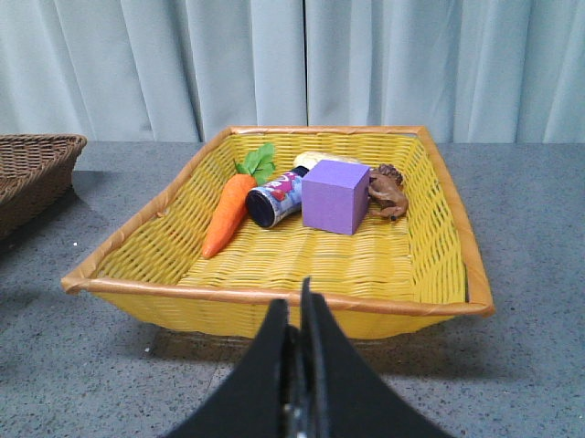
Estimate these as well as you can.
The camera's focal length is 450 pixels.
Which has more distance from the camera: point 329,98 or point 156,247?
point 329,98

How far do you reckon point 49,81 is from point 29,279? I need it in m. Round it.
0.48

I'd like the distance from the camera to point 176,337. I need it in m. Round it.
0.38

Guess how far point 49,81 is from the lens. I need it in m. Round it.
0.80

